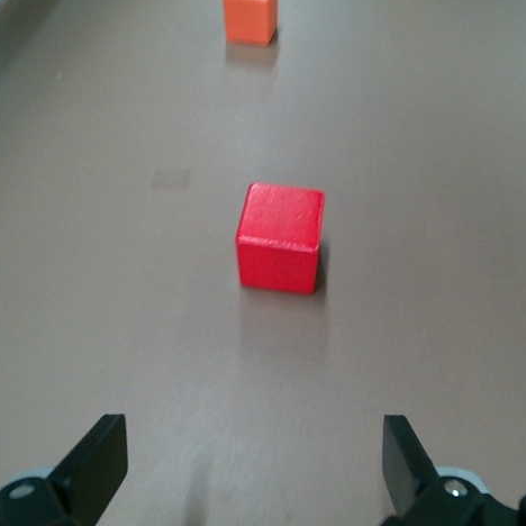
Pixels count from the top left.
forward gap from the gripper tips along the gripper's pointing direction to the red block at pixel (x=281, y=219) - 11cm
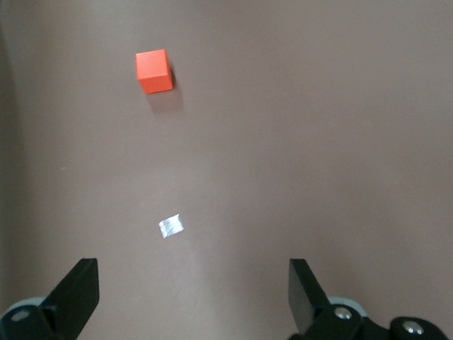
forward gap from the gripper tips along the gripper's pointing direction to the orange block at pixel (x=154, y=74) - 36cm
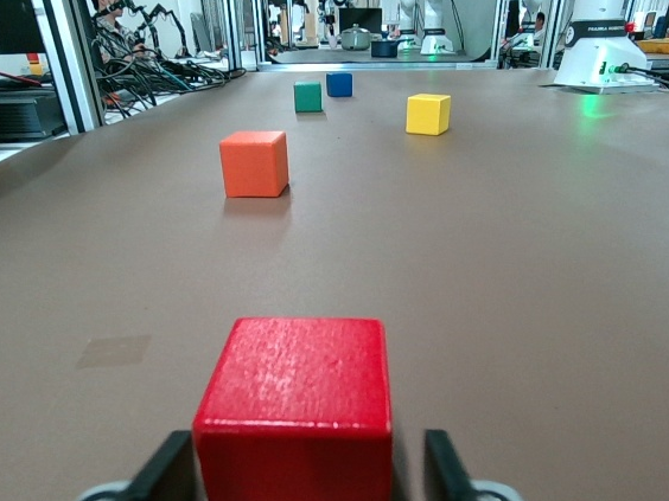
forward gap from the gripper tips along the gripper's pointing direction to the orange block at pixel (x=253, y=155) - 25cm
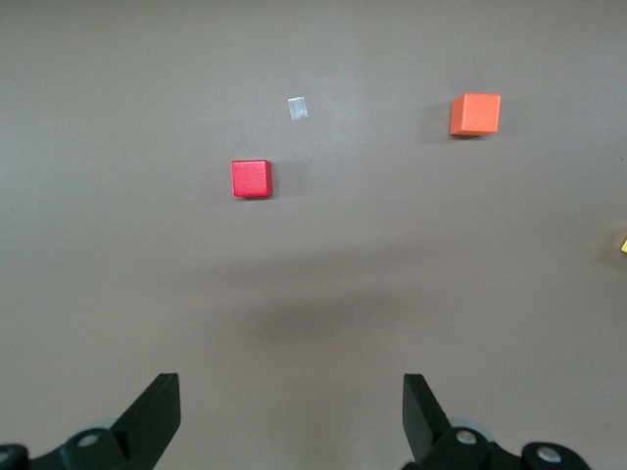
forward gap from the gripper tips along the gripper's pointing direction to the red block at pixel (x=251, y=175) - 37cm
